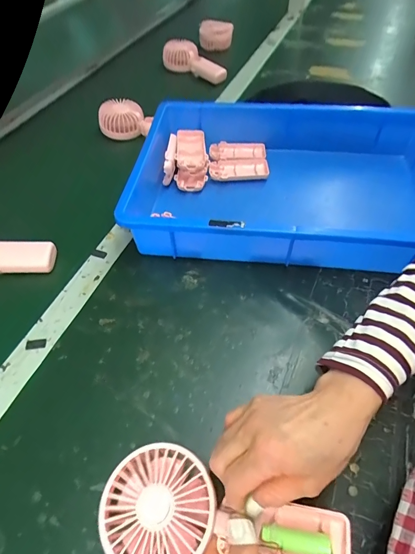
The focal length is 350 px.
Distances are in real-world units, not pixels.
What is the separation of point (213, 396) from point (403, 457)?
189 mm

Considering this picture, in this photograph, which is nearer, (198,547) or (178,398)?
(198,547)

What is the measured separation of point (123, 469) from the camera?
0.925 feet

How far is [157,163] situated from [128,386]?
0.352 metres

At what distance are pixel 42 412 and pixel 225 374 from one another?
0.641 feet

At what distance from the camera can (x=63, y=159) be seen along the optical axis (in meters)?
0.676

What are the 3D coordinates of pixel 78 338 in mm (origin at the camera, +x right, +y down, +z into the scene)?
(-152, 73, 409)

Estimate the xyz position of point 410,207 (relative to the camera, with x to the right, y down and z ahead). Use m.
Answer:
(0.359, -0.123, 0.613)

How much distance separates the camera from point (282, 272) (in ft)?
1.514

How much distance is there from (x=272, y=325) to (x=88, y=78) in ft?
2.440

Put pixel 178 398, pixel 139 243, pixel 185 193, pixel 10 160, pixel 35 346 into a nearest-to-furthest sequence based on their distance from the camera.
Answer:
pixel 178 398 < pixel 35 346 < pixel 139 243 < pixel 185 193 < pixel 10 160

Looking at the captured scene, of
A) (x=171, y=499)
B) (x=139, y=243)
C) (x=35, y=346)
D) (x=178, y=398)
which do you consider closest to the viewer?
(x=171, y=499)

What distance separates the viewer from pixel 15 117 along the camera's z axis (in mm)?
721

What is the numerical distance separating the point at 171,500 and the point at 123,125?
630 mm

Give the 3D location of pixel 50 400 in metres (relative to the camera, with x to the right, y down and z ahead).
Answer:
(-0.168, 0.131, 0.368)

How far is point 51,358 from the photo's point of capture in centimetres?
39.7

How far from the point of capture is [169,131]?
579mm

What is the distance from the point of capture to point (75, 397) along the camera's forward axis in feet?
1.212

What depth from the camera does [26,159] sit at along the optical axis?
0.668 meters

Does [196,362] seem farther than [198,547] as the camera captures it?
Yes

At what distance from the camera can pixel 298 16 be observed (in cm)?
108.6

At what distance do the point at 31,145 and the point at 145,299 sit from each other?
1.541 ft
